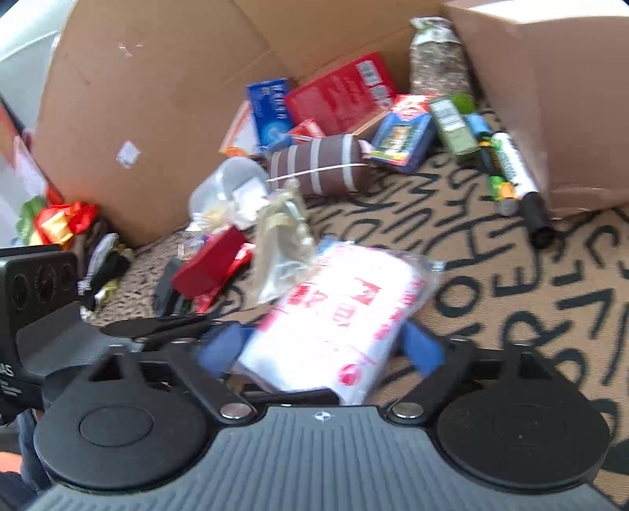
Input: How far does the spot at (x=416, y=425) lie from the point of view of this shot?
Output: About 50 mm from the camera.
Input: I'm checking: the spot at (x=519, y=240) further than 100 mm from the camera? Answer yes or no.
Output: Yes
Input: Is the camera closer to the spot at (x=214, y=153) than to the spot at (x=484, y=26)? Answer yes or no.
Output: No
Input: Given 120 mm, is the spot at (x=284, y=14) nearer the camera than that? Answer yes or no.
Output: No
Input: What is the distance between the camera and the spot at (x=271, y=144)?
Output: Approximately 388 mm.
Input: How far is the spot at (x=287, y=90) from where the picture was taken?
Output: The camera is 358 mm from the spot at (x=287, y=90).
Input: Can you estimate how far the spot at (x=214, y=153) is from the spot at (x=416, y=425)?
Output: approx 526 mm
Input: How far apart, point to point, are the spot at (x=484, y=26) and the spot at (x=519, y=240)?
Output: ~138 mm
